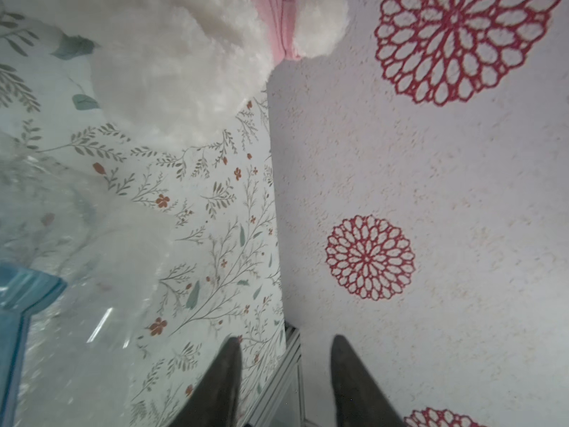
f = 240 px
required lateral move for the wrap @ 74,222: Left
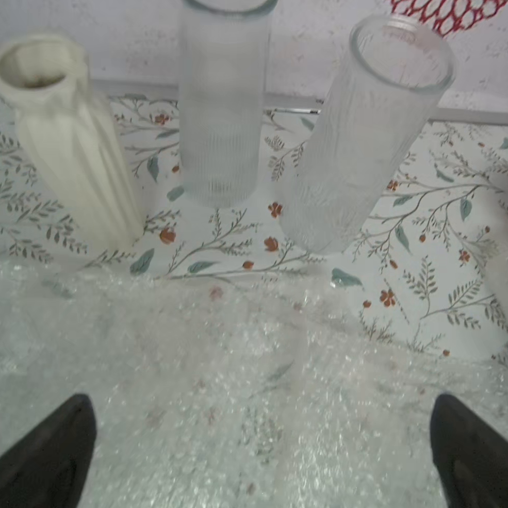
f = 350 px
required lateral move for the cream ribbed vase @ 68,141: Left
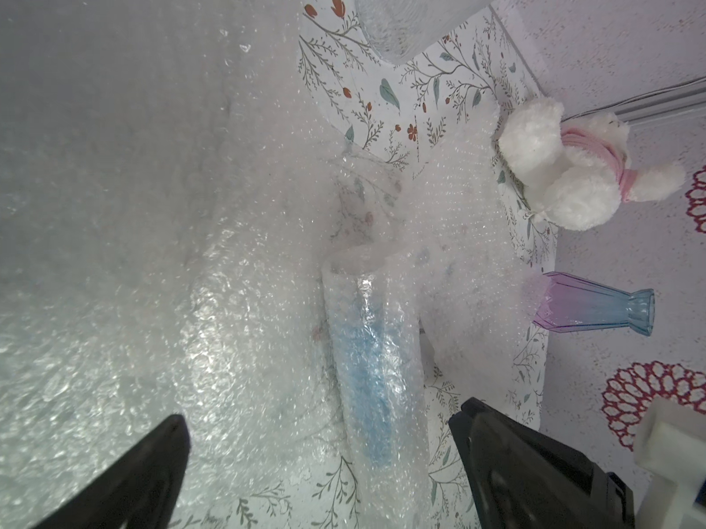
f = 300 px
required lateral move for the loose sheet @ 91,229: Left
